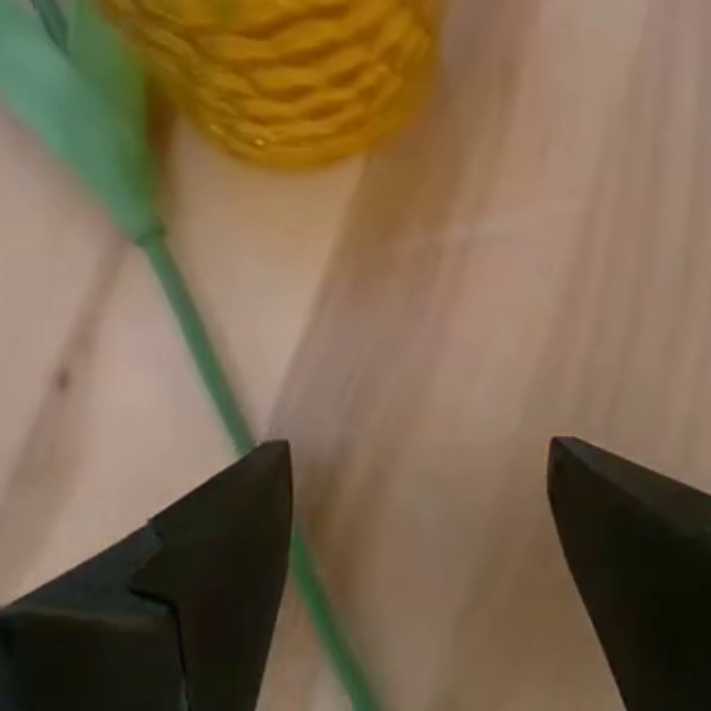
Question: How far away from the fingertips is the yellow vase near (x=283, y=72)? No need to be exact.
Answer: ~71mm

